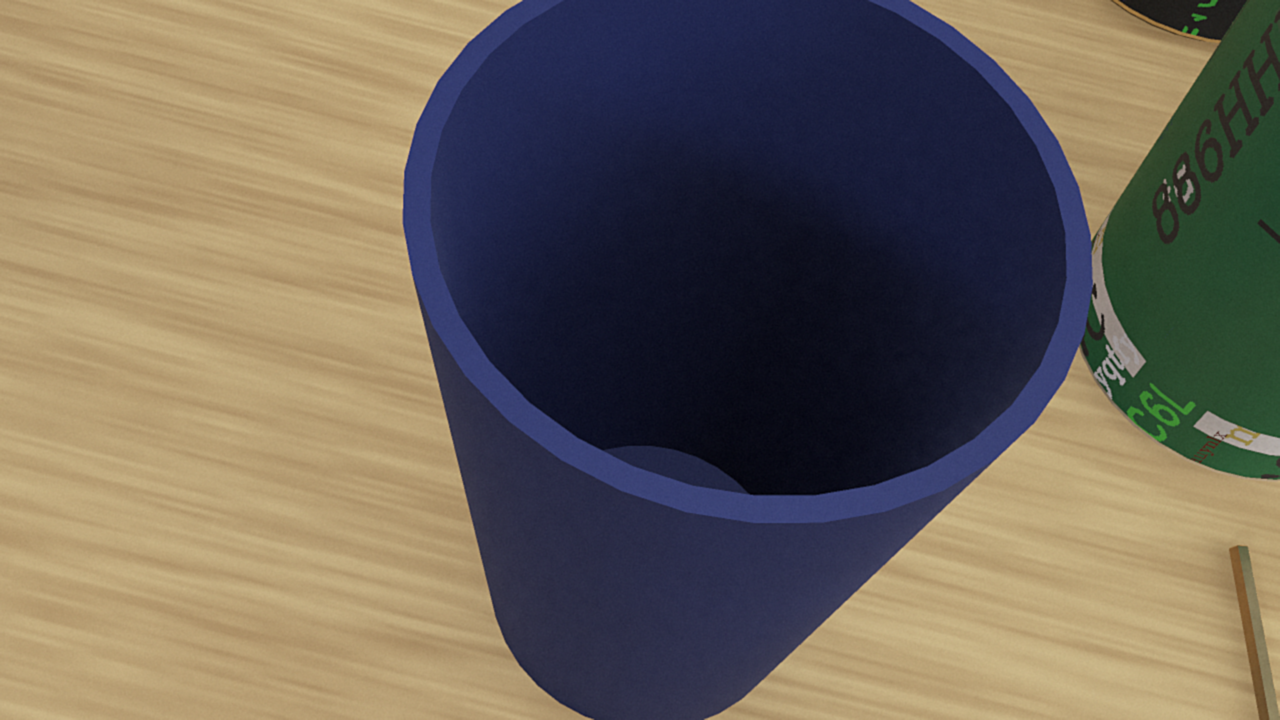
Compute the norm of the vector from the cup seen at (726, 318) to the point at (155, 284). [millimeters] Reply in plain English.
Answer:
The cup seen at (726, 318) and the point at (155, 284) sit about 115 millimeters from each other.
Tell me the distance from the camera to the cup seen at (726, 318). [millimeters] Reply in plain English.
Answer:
Along the camera's viewing axis, the cup seen at (726, 318) is 240 millimeters out.
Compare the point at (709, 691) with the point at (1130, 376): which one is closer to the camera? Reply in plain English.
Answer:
Checking the point at (709, 691) against the point at (1130, 376), the one with less depth is the point at (709, 691).
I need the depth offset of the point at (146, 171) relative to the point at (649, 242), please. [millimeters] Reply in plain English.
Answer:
Compared with the point at (649, 242), the point at (146, 171) is farther from the lens by 71 millimeters.
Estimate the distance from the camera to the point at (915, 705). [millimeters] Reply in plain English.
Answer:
The point at (915, 705) is at a depth of 258 millimeters.
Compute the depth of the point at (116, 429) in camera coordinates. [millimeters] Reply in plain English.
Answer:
The point at (116, 429) has a depth from the camera of 268 millimeters.
